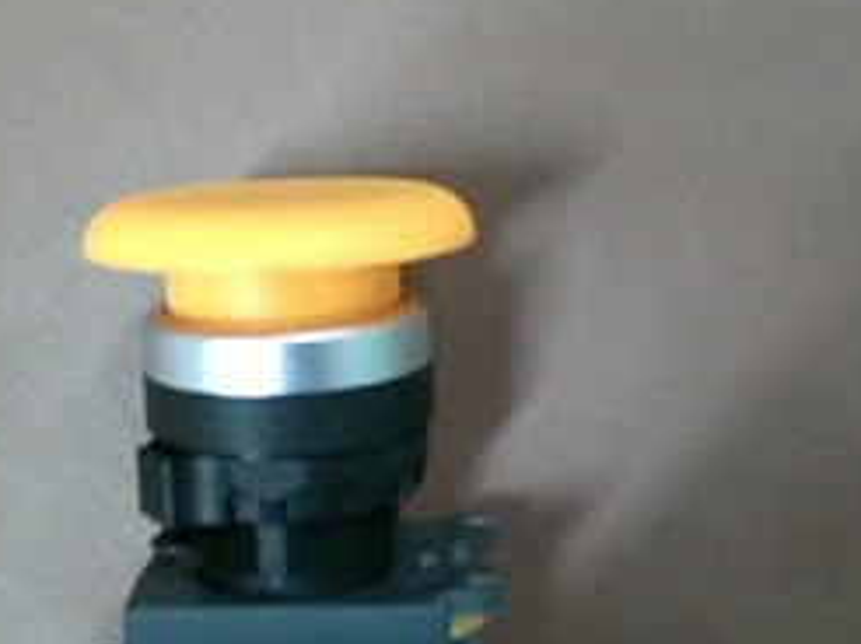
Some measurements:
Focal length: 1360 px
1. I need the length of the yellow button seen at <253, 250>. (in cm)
around 3.6 cm
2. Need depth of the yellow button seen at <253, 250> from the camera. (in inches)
around 5.1 in
